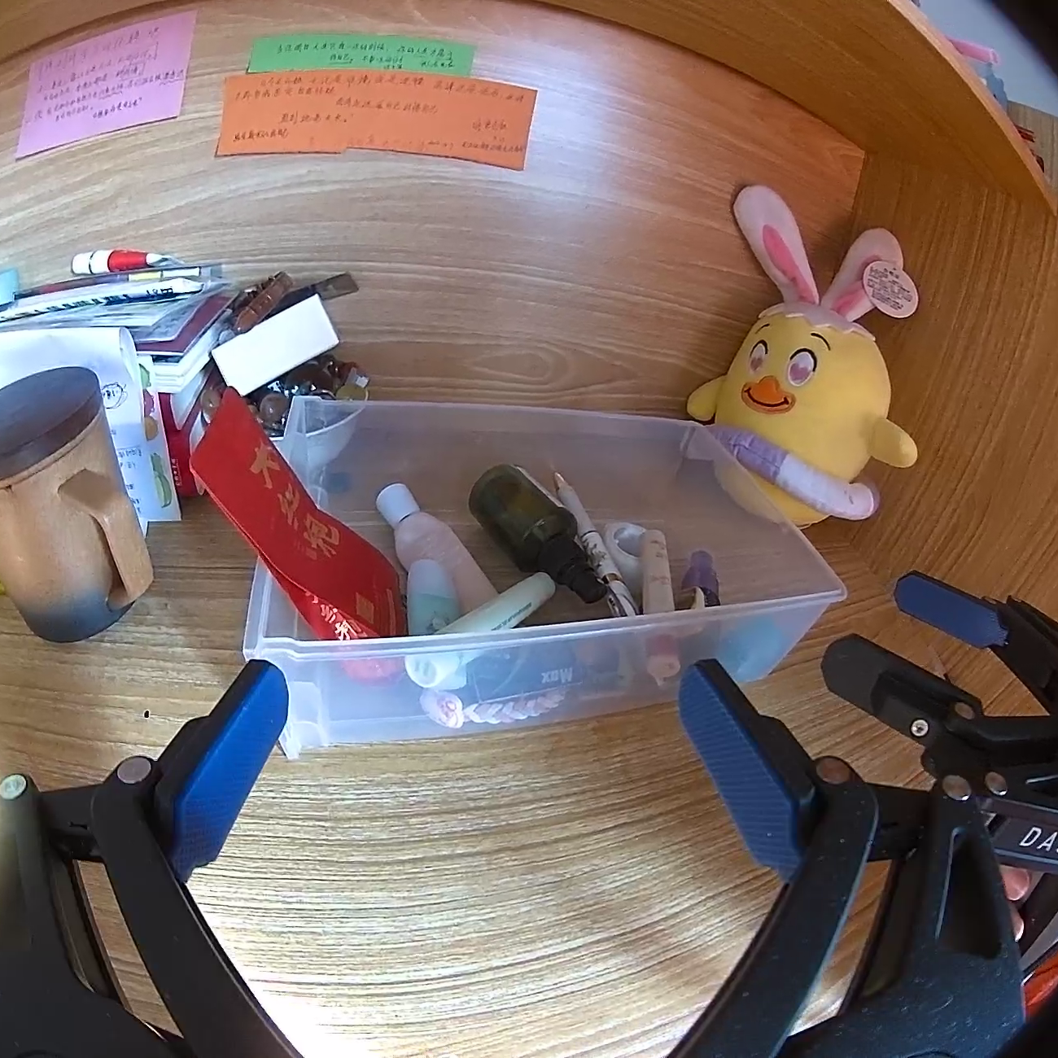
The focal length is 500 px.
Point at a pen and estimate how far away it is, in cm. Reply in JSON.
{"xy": [587, 530], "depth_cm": 27.1}
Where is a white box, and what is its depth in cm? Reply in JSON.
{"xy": [277, 343], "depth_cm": 25.7}
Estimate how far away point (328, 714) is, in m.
0.162
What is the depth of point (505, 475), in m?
0.271
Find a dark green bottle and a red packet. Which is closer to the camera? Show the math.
Dark green bottle: at (526, 513), depth ≈ 25.3 cm
Red packet: at (298, 530), depth ≈ 17.8 cm
Compare the depths: 17.8 < 25.3
Closer to the camera: red packet
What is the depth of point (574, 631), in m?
0.157
